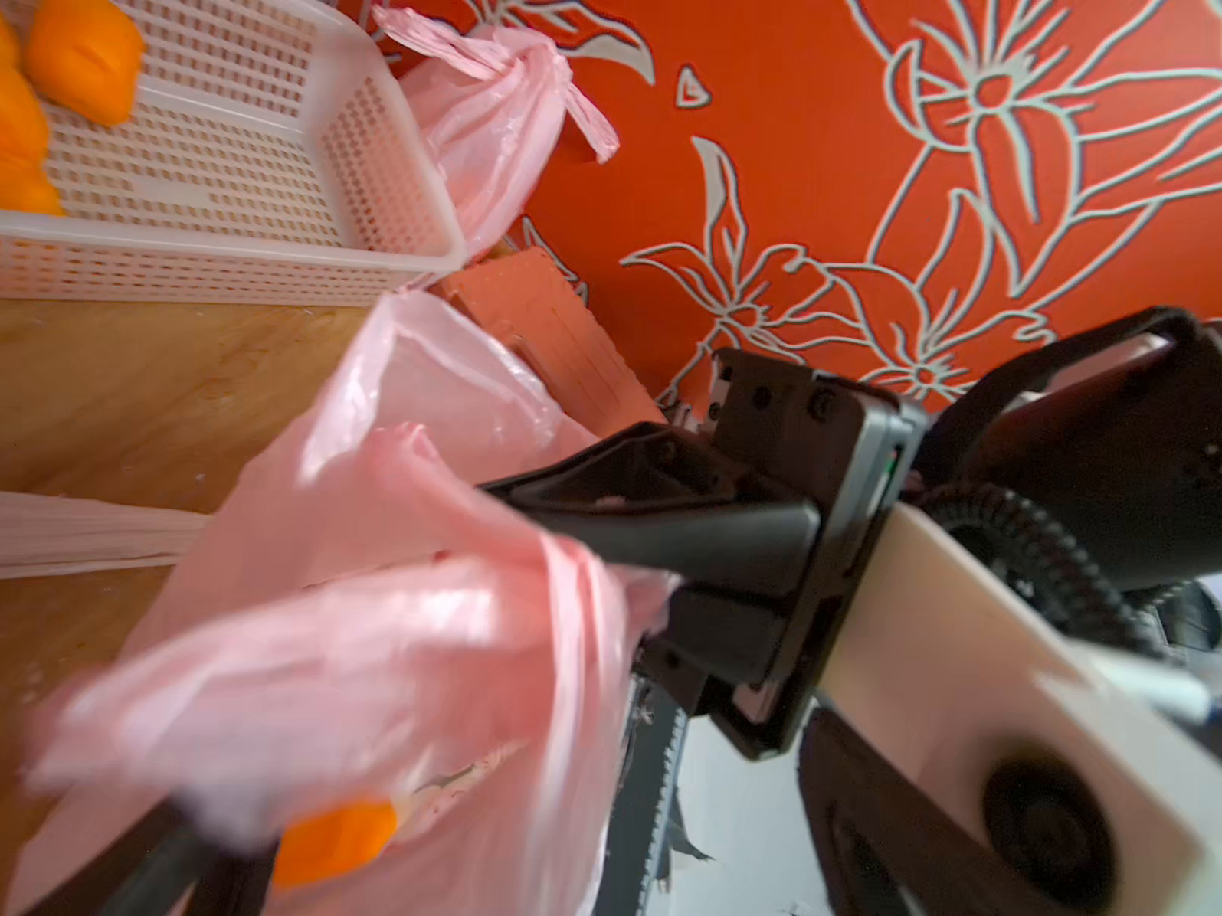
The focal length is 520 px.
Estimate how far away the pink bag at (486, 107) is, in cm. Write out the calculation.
Real size ≈ 14.8 cm
Endpoints: (423, 133), (571, 73)
Size in the image = √((571 − 423)² + (133 − 73)²) = 160 px
Depth = focal length × real size ÷ size in the image = 520 × 14.8 ÷ 160 = 48.1 cm
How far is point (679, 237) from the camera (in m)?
0.674
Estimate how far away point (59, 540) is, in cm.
26.1
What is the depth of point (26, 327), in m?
0.305
